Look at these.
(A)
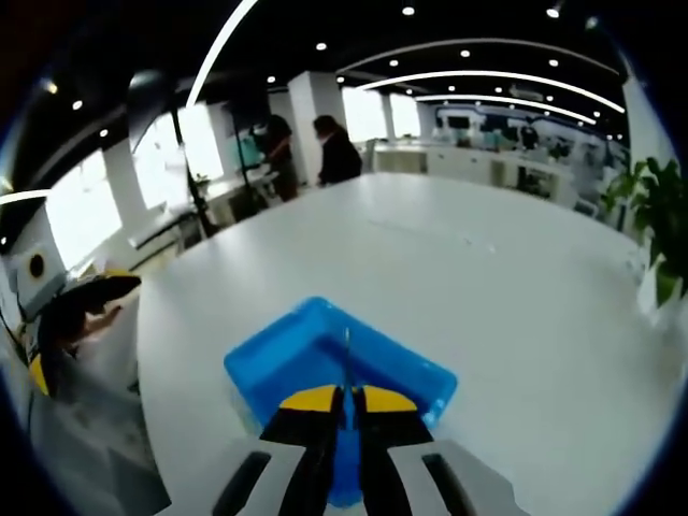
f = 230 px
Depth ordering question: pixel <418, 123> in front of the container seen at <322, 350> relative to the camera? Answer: Nope.
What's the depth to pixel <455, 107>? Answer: 3.974 metres.
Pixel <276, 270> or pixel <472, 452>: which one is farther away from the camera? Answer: Pixel <276, 270>.
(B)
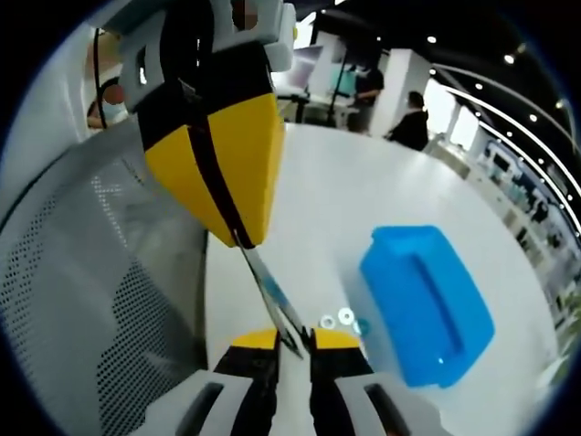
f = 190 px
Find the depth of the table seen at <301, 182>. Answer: 0.332 metres.
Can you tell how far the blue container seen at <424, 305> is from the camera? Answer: 0.171 metres.
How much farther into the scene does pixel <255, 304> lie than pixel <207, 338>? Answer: 0.032 metres.
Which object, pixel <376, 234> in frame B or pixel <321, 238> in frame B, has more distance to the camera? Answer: Pixel <321, 238> in frame B.
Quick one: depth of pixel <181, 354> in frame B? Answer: 0.122 metres.
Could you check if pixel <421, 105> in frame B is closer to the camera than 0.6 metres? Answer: Nope.
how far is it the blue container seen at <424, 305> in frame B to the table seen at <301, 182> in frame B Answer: 0.268 metres.
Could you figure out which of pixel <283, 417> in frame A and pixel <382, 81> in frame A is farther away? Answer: Pixel <382, 81> in frame A.
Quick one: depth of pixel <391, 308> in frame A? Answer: 0.288 metres.
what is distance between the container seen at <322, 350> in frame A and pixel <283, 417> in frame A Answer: 0.174 metres.
